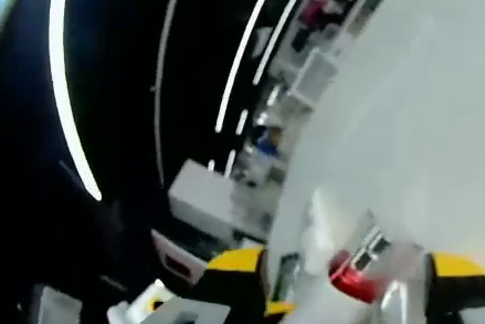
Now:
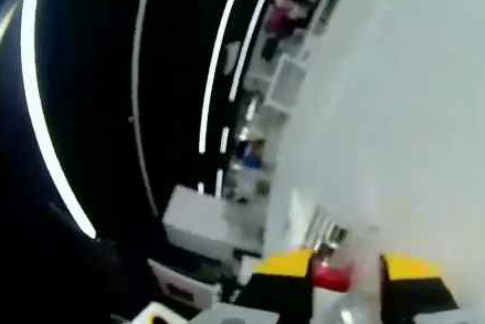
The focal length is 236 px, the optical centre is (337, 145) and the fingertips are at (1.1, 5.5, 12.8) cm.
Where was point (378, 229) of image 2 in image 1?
[401, 228]
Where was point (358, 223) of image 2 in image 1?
[382, 221]
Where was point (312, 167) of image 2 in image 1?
[333, 163]
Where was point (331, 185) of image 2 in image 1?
[352, 183]
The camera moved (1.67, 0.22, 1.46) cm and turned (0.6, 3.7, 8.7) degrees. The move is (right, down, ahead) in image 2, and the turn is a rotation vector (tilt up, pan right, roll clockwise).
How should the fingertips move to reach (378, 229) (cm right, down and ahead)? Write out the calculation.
In image 1: (401, 228)
Lens distortion: too large to triangulate
Depth by eye ≈ 13.9 cm
Right of the camera ≈ 2.6 cm
Down from the camera ≈ 5.3 cm
Offset = (right, down, depth) − fingertips = (2.6, 5.3, 13.9) − (1.1, 5.5, 12.8) = (1.5, -0.2, 1.1) cm
Would the fingertips close on that exact spot? maybe
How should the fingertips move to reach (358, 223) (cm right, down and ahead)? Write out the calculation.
In image 1: (382, 221)
Lens distortion: too large to triangulate
Depth by eye ≈ 16.5 cm
Right of the camera ≈ 1.5 cm
Down from the camera ≈ 5.8 cm
Offset = (right, down, depth) − fingertips = (1.5, 5.8, 16.5) − (1.1, 5.5, 12.8) = (0.4, 0.3, 3.7) cm
Would the fingertips close on that exact spot? no
